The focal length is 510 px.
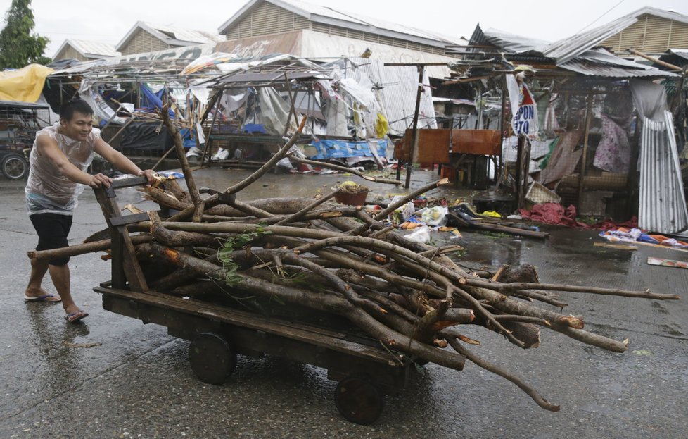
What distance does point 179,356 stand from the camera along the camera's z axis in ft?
12.2

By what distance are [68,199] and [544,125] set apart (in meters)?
9.07

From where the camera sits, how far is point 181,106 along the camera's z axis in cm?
1744

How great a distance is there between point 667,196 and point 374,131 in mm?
10421

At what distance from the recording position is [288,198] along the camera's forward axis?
3908 millimetres

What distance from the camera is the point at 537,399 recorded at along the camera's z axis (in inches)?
98.7

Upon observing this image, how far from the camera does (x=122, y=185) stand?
3.64 m

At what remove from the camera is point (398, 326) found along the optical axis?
2.89 meters

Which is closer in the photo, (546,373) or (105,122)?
(546,373)

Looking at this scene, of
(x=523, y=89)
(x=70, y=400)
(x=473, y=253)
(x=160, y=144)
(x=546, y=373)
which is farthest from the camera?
(x=160, y=144)

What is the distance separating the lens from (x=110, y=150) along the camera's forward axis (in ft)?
14.3

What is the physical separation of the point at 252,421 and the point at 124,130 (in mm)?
16345

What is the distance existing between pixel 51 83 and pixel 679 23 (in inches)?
1022

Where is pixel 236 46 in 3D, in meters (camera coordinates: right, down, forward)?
(-4.82, -7.73, 22.95)

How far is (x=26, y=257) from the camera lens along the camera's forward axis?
6.16 m

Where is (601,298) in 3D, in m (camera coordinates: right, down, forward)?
(2.68, 0.82, 5.35)

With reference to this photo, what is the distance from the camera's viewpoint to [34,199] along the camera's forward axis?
169 inches

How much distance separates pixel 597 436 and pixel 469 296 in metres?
1.12

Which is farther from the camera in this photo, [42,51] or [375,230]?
[42,51]

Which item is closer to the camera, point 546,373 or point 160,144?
point 546,373

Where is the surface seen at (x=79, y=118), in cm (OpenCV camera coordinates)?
(-207, -79, 402)

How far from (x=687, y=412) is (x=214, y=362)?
2.98m

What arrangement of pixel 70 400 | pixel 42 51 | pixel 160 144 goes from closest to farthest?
pixel 70 400 < pixel 160 144 < pixel 42 51
